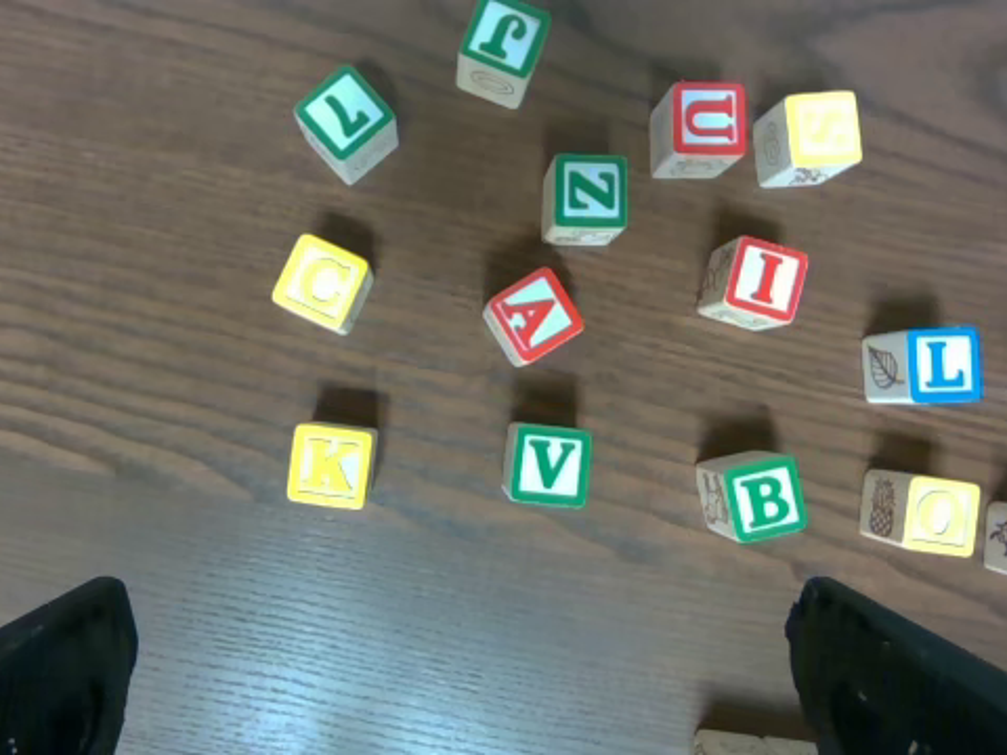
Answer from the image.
the red-faced cube seen at (531, 317), width
Answer in centimeters.
Answer: ~3.2 cm
If you stretched a string from the red-faced cube seen at (531, 317) straight to the wooden block seen at (519, 45), how long would it be, in centimeters?
Answer: ~11.0 cm
What's the distance from my viewpoint to the red-faced cube seen at (531, 317), in centimeters?
Answer: ~26.9 cm
